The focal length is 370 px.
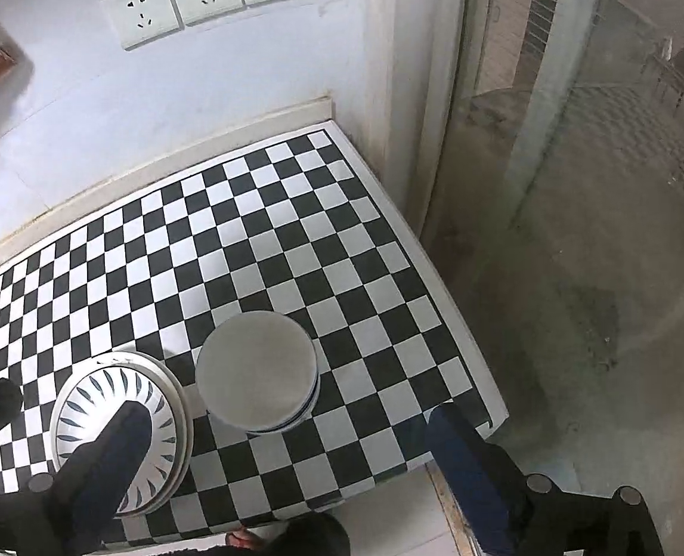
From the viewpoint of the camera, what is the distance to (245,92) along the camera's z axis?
1.723 feet

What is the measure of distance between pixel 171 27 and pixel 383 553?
1344 millimetres

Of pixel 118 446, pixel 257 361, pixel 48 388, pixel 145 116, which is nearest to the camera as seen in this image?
pixel 118 446

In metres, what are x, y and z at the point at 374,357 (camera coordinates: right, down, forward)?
(0.039, 0.091, 0.420)

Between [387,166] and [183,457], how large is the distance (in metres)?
0.52

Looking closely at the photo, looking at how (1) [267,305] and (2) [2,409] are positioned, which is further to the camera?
(1) [267,305]

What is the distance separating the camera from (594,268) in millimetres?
339

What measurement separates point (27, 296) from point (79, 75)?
0.39 m

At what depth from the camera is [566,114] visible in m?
0.29

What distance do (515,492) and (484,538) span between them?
0.57 inches

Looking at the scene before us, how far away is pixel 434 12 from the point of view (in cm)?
34.7

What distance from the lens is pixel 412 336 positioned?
43.2cm

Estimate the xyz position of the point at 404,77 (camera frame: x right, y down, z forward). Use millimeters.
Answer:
(92, -269, 440)

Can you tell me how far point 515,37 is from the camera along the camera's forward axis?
29.6 centimetres

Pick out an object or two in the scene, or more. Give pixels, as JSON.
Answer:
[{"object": "frosted glass door", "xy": [619, 197]}]

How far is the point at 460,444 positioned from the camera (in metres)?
0.09

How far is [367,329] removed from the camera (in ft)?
1.43

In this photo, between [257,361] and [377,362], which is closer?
[257,361]
